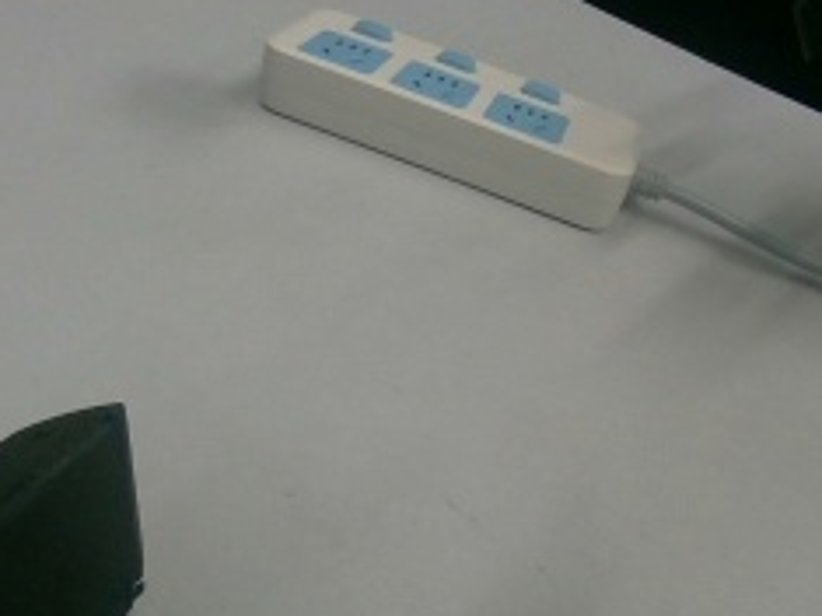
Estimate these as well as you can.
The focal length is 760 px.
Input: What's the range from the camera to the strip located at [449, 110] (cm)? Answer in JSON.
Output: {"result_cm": 31.2}
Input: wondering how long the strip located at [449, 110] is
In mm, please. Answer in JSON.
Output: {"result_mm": 163}
